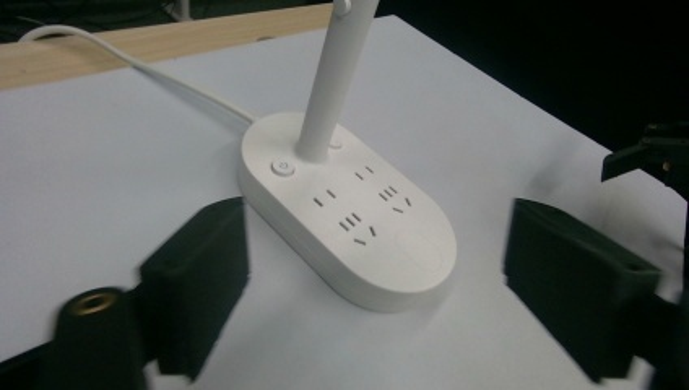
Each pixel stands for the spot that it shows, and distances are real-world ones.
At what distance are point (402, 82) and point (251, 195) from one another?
0.280 m

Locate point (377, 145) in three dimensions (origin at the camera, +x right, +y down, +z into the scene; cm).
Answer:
(3.2, -4.9, 34.6)

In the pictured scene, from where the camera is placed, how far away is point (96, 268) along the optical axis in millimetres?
196

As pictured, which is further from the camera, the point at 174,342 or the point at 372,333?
the point at 372,333

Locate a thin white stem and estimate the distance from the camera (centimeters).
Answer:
[333, 73], 20.5 centimeters

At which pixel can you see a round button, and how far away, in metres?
(281, 168), 0.241 metres

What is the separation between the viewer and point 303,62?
1.330ft

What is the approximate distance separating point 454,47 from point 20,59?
1.985ft

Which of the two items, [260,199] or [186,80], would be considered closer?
[260,199]

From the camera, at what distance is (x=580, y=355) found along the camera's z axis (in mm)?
71

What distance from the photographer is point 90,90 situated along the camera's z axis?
11.11 inches

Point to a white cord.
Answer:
[116, 51]

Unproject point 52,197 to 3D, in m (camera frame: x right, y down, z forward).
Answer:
(-0.180, 0.001, 0.216)

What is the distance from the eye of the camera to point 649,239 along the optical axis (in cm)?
37.7

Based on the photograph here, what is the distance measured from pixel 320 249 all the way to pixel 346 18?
0.131 m

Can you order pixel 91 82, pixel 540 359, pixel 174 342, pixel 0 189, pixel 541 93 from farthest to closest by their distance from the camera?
1. pixel 541 93
2. pixel 91 82
3. pixel 540 359
4. pixel 0 189
5. pixel 174 342

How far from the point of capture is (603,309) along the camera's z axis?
66mm

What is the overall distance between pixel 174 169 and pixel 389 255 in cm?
16.5

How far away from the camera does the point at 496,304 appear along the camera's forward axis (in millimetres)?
262

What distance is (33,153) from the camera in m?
0.232
